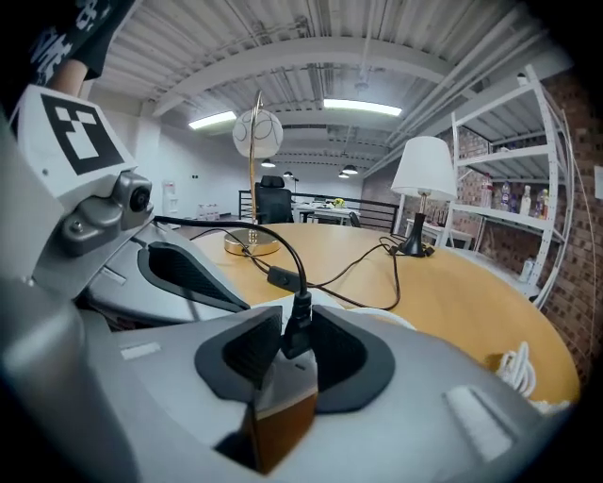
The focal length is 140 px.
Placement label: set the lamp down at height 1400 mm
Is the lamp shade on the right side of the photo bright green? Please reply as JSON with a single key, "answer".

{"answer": "no"}

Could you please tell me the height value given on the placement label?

The placement label gives a height of 1400 mm.

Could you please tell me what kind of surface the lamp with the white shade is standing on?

The lamp is standing on a round, light wood-coloured table.

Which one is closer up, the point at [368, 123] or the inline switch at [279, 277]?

inline switch at [279, 277]

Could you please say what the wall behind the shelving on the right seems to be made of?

Reddish-brown brick

